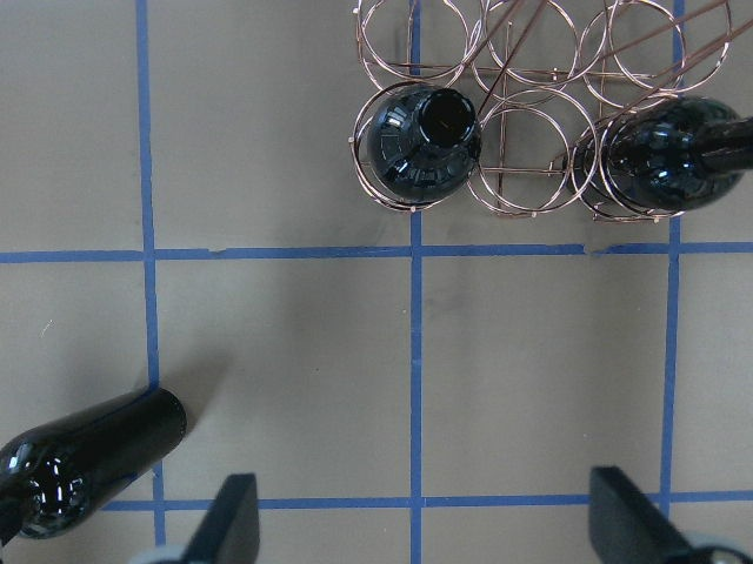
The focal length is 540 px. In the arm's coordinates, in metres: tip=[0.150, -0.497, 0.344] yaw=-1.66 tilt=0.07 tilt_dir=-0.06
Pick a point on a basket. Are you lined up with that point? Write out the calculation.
Basket: at (518, 154)
Spot straight below the gripper: (394, 335)
Offset right in the image ≈ 0.115 m
Offset up in the image ≈ 0.165 m
Image right, in the arm's axes = (cos(yaw), sin(yaw)) = (cos(-1.66), sin(-1.66)) = (-0.089, -0.996)
Image up, in the arm's axes = (-sin(yaw), cos(yaw)) = (0.996, -0.089)
Move = offset right · image right + offset up · image up = 0.115 · (-0.089, -0.996) + 0.165 · (0.996, -0.089) = (0.154, -0.129) m
Target = tip + move = (0.150, -0.497) + (0.154, -0.129) = (0.304, -0.626) m
Distance to move = √(0.154² + (-0.129)²) = 0.201 m
Lined up (within 0.02 m)? 0.201 ≥ 0.02, so no
